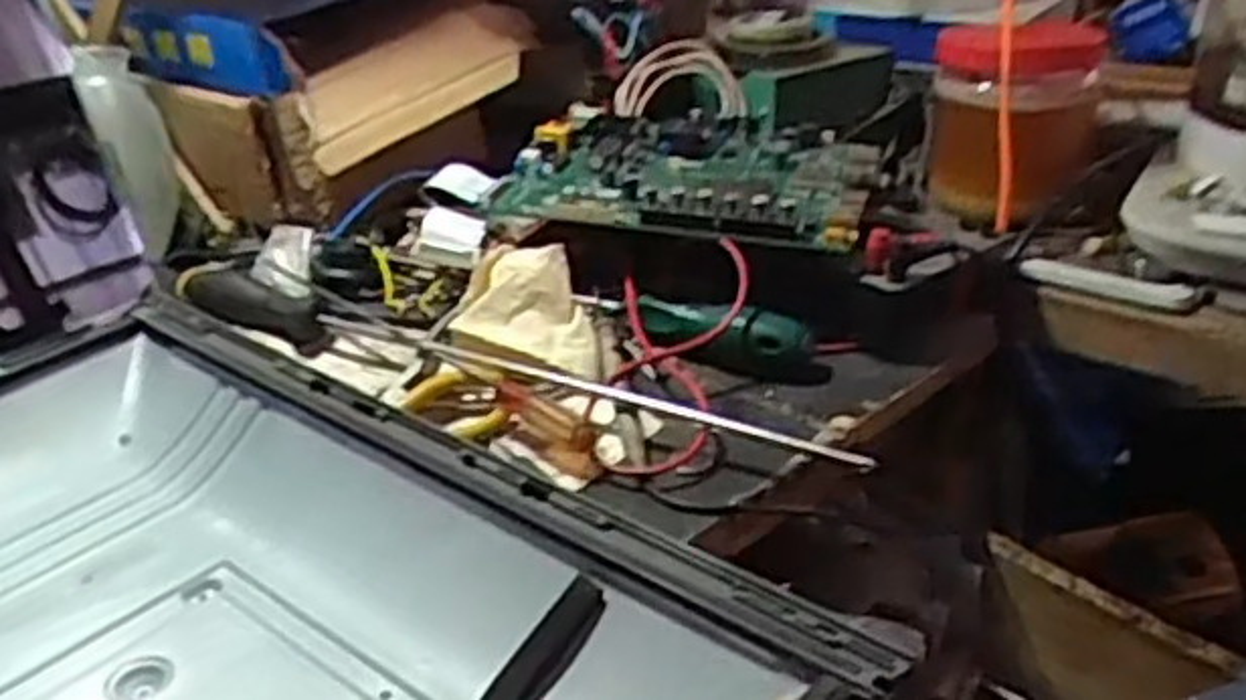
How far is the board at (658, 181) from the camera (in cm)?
71.0
